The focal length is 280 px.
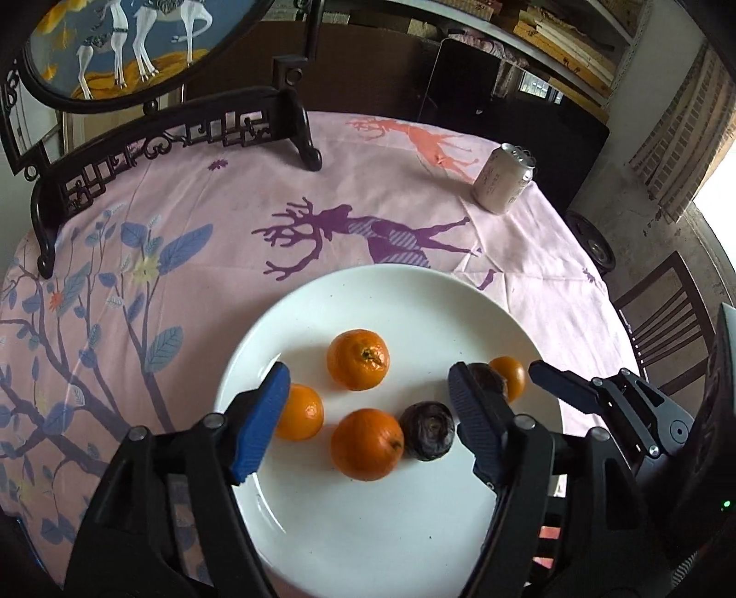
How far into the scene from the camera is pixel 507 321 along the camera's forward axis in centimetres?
21.9

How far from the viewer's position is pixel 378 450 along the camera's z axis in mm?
132

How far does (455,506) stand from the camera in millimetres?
153

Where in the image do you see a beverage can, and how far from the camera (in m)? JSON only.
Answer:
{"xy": [504, 178], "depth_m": 0.315}

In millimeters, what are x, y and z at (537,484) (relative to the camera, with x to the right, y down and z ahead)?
(41, 46, 47)

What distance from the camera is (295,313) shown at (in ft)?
0.602

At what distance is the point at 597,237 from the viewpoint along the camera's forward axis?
1.053m

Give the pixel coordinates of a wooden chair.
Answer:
(663, 331)

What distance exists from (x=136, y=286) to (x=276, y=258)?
137 mm

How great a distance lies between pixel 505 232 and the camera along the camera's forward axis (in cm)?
33.7

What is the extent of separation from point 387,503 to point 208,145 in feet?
1.479

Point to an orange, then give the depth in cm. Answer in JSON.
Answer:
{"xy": [367, 444], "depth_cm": 13.2}

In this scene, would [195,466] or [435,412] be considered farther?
[435,412]

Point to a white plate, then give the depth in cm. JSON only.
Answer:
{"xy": [368, 529], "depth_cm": 13.6}

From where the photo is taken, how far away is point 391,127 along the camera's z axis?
0.440 meters

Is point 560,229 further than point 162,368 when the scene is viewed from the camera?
Yes

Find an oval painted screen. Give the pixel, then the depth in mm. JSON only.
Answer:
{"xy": [161, 138], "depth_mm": 233}

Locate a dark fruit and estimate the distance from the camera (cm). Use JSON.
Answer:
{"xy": [428, 430], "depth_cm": 16.2}

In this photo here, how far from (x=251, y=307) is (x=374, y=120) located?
1.336ft

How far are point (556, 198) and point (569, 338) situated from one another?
1.285m

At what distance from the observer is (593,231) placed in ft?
3.529

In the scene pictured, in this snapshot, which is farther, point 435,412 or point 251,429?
point 435,412

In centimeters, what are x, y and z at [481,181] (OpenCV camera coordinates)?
(15.6, -15.1, 34.5)
